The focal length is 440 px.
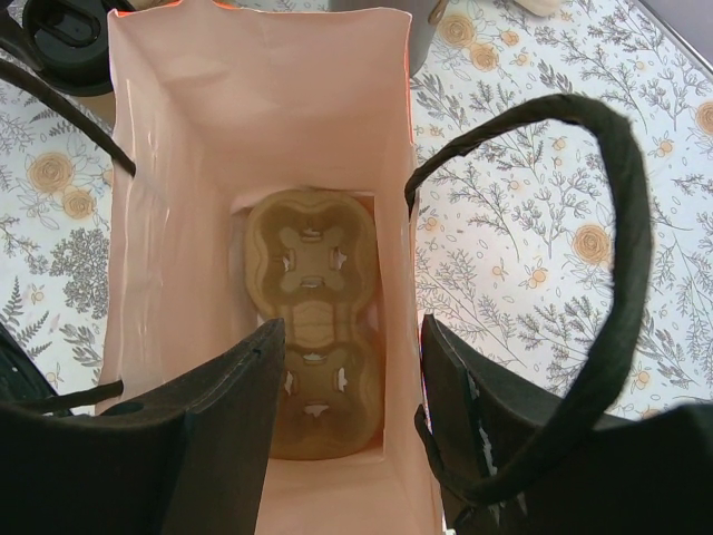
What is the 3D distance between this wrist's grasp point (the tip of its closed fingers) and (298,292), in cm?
12.4

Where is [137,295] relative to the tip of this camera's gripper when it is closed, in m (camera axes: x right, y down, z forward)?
(-0.086, -0.010, 0.025)

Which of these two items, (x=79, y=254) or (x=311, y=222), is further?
(x=79, y=254)

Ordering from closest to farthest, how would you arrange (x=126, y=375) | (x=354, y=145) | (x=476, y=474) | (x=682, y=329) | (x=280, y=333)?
(x=476, y=474)
(x=280, y=333)
(x=126, y=375)
(x=354, y=145)
(x=682, y=329)

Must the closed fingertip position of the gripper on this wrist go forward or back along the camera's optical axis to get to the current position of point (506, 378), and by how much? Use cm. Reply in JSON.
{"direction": "back", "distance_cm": 5.6}

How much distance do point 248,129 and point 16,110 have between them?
329mm

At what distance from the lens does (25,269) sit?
1.287 ft

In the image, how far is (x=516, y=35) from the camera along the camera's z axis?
462 mm

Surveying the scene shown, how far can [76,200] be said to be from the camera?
1.327ft

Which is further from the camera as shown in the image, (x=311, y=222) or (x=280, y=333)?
(x=311, y=222)

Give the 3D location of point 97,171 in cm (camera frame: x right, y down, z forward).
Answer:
(-24.5, -9.6, 41.0)

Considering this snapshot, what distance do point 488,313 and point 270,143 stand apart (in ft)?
0.87

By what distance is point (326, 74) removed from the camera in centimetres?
19.0

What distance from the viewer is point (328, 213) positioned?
0.27 meters

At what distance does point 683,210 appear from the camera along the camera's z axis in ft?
1.46

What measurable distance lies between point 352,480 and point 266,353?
6.97 inches

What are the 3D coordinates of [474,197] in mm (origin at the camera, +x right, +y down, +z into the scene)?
(115, -74, 432)

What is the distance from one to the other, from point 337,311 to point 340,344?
0.02m

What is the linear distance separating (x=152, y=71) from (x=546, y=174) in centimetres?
38.0

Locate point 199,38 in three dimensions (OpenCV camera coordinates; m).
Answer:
(-0.062, -0.093, 0.172)

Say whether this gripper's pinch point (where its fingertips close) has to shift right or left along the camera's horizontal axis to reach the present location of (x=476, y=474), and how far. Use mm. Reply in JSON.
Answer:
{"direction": "right", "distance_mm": 24}

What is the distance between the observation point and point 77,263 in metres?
0.40

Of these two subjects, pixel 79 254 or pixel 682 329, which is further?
pixel 682 329

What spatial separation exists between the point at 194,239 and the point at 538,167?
0.35 m

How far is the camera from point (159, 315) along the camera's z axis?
0.20m

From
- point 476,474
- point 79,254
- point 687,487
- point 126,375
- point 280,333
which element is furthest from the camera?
point 79,254

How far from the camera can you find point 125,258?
16.6cm
